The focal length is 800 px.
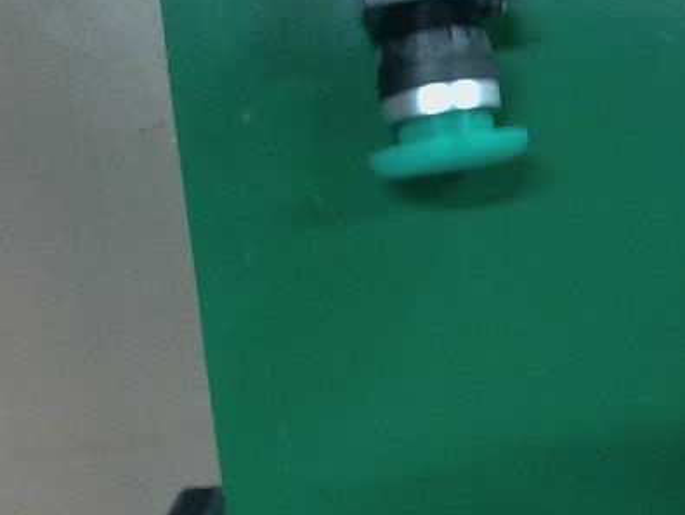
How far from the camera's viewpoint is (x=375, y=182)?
204 mm

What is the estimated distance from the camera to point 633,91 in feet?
0.652

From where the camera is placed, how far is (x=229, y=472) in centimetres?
21.3

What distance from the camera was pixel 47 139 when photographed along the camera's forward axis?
11.02 inches

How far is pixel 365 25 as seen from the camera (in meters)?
0.197

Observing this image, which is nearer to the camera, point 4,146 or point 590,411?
point 590,411

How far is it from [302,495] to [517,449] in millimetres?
57

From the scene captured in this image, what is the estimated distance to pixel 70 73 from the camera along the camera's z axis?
0.909 ft

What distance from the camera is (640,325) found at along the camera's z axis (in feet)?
0.672

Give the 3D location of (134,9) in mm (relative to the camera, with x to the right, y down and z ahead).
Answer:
(-70, -84, 274)

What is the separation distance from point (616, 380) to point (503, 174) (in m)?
0.062

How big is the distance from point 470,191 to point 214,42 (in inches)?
2.95

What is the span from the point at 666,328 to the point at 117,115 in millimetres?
189

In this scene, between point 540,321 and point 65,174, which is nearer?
point 540,321

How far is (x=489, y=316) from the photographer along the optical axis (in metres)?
0.206

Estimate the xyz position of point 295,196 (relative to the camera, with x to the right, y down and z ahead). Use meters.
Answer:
(-0.012, -0.016, 0.205)

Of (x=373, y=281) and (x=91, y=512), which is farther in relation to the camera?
(x=91, y=512)

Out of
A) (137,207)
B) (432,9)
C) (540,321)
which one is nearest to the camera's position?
(432,9)

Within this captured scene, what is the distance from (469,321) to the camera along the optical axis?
0.207 m

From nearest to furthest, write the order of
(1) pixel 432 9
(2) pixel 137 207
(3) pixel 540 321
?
(1) pixel 432 9 → (3) pixel 540 321 → (2) pixel 137 207

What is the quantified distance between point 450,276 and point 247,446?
0.068 metres

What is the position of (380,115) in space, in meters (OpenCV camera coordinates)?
(0.010, -0.036, 0.202)

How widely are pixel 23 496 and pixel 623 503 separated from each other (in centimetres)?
20.2
